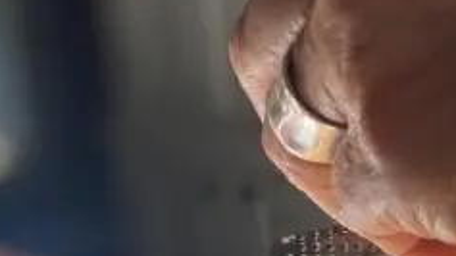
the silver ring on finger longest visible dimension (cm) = 2.1
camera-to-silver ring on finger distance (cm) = 50.8
